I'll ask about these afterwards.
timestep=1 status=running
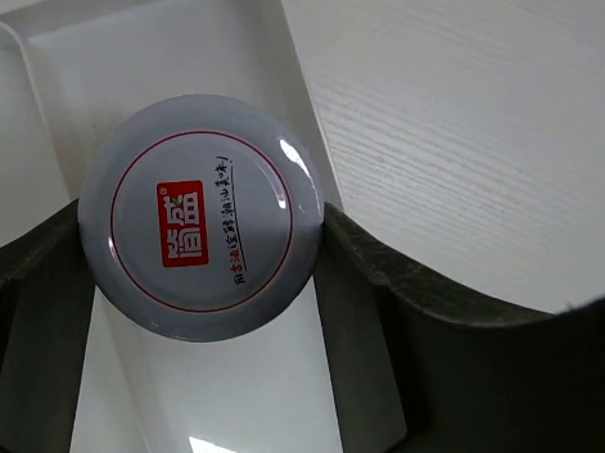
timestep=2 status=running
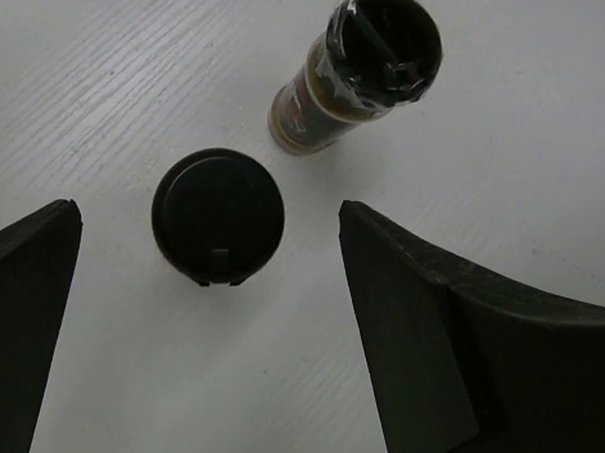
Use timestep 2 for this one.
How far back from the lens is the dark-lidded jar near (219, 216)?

~5.9 inches

